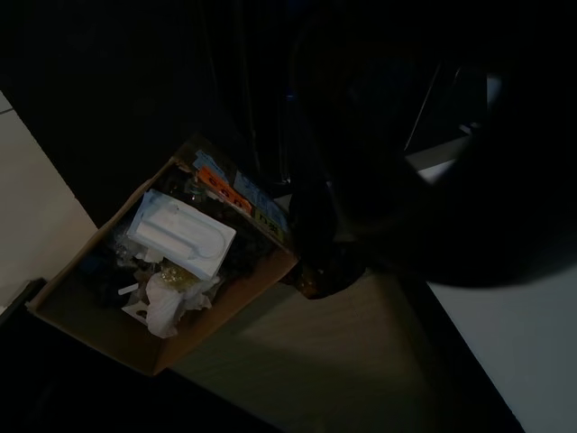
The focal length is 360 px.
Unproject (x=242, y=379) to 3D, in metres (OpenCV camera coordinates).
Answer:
(-0.130, 0.425, 0.966)

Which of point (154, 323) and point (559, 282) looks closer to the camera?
point (559, 282)

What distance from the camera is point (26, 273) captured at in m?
0.776

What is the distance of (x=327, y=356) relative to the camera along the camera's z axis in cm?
93.9

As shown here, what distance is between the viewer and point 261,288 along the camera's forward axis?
651 mm

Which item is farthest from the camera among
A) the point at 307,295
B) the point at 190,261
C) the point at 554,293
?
the point at 307,295

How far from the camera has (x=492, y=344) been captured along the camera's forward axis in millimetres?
325

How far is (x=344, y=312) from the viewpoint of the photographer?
0.869 meters

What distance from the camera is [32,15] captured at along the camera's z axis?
1.820 ft

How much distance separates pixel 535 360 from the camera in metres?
0.302

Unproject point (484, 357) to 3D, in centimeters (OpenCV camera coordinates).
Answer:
(17.1, 12.0, 31.5)

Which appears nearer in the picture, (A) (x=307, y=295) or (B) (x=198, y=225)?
(B) (x=198, y=225)

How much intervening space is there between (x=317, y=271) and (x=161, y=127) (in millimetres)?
404

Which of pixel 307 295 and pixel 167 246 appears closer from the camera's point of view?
pixel 167 246

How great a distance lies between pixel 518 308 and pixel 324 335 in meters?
0.604

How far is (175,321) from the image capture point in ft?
2.290

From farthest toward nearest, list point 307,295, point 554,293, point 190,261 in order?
point 307,295
point 190,261
point 554,293

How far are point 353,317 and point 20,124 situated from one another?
0.788 metres

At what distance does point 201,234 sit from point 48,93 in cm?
35.5

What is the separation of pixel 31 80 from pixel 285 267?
0.527 meters

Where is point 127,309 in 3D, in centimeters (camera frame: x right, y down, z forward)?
(-33.0, 17.9, 72.6)

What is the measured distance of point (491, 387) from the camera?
288 mm

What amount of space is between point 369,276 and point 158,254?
46.1 centimetres
